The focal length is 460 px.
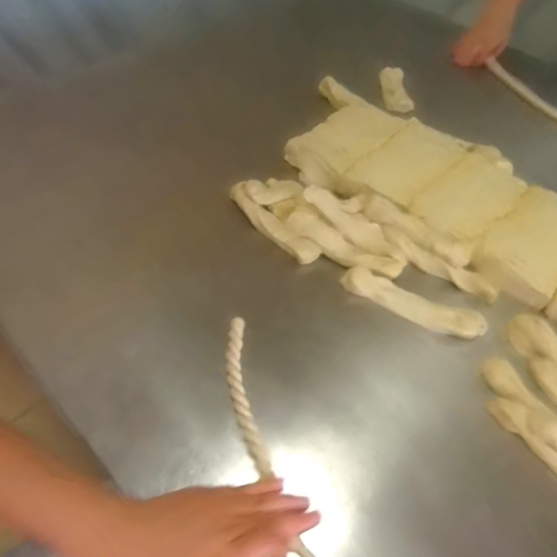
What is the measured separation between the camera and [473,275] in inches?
23.09

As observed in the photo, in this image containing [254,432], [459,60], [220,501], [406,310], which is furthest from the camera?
[459,60]

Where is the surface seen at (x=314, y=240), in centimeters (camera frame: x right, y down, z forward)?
(4.6, -4.9, 59.3)

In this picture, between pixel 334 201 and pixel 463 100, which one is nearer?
pixel 334 201

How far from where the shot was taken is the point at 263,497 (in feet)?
1.296

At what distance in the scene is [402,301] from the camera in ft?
1.840

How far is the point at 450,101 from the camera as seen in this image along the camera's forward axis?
0.999 metres

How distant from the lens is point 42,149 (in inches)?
31.82

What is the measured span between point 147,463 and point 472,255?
0.454 meters

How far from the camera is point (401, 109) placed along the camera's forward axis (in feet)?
2.757

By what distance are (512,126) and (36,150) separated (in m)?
0.934

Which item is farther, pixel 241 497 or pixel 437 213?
pixel 437 213

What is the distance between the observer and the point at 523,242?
60.4cm

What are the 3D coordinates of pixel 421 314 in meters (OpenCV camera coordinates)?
(0.169, 0.042, 0.549)

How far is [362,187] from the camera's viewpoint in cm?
65.0

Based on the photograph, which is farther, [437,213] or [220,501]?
[437,213]

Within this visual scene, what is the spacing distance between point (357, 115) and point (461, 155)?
0.174 m

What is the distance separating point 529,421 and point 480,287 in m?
0.179

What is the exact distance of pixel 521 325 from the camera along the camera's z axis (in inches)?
21.57

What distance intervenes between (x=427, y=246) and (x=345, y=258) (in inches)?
4.38

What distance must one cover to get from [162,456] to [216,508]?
0.082 meters

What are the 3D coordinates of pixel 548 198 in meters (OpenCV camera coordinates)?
(0.390, -0.115, 0.667)

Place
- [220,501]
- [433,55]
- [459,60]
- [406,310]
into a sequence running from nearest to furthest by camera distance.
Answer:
[220,501] → [406,310] → [459,60] → [433,55]
